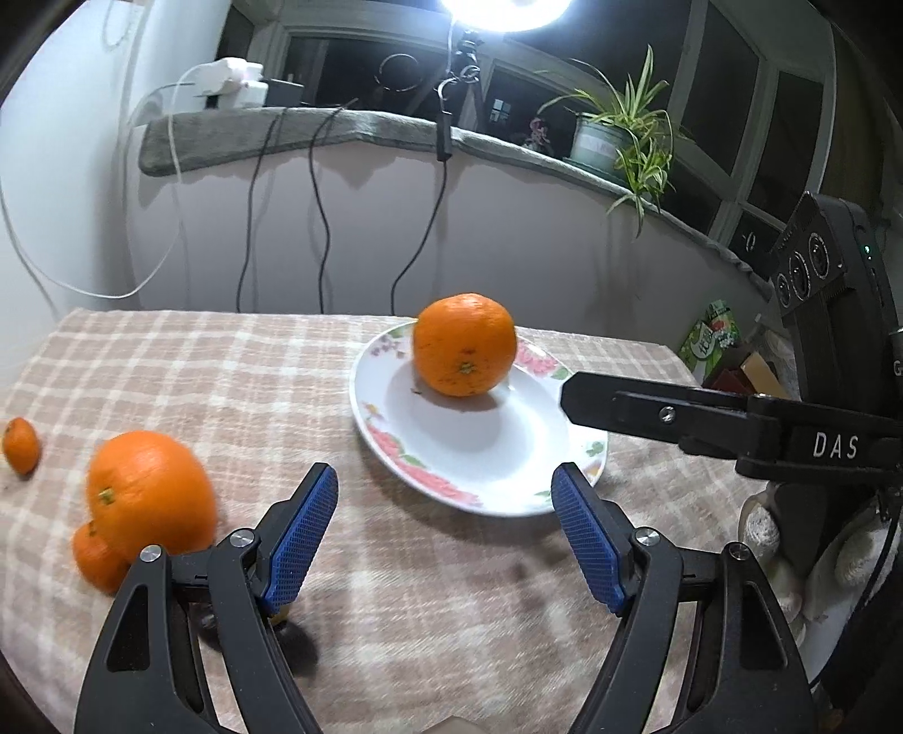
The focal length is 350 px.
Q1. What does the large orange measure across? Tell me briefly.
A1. I'd say 7.1 cm.

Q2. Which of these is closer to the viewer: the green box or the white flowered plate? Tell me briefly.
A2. The white flowered plate is closer to the camera.

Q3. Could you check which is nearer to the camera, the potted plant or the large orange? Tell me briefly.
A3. The nearer one is the large orange.

